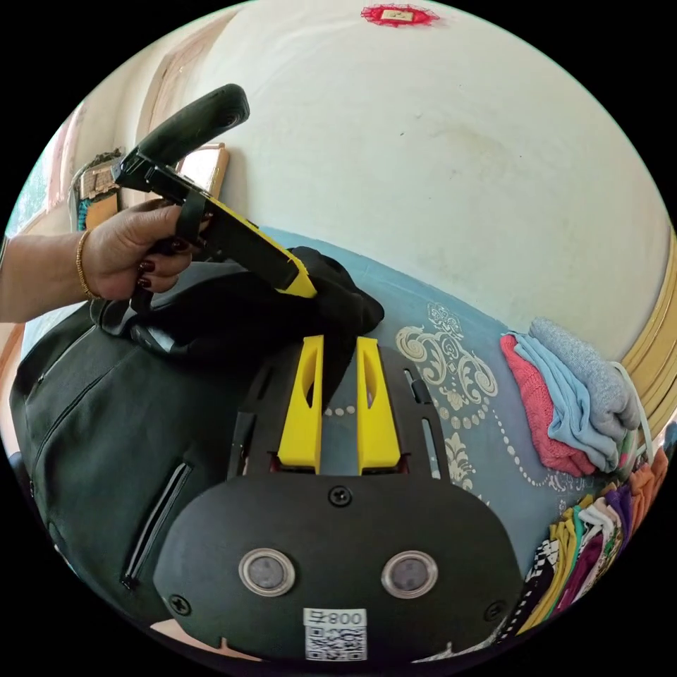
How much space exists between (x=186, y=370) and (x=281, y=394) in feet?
0.696

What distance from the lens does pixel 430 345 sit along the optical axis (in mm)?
365

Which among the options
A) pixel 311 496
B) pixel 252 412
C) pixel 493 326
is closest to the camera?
pixel 311 496

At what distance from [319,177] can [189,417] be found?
2.374ft

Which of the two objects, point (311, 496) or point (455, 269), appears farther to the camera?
point (455, 269)

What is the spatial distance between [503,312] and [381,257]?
466mm

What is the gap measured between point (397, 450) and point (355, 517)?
0.029m

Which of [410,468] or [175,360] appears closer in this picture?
[410,468]

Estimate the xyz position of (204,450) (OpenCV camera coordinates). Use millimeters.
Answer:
(-137, 107, 155)

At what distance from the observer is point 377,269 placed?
54.1 centimetres

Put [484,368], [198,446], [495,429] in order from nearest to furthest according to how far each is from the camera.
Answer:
[198,446] < [495,429] < [484,368]

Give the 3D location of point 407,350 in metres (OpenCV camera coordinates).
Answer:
(0.121, 0.011, 0.340)

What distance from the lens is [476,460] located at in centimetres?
21.5

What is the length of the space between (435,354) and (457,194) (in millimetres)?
488

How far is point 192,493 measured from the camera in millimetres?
123

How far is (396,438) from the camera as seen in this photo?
66 millimetres

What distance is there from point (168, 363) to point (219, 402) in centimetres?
9.9

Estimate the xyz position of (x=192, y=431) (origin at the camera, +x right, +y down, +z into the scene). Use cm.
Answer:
(-15.7, 9.2, 16.3)

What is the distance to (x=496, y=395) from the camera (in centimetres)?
31.2

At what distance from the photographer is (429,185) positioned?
17.06 inches

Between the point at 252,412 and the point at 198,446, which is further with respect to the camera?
the point at 198,446

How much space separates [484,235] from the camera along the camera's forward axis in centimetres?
44.4

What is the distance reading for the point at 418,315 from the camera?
0.429 m
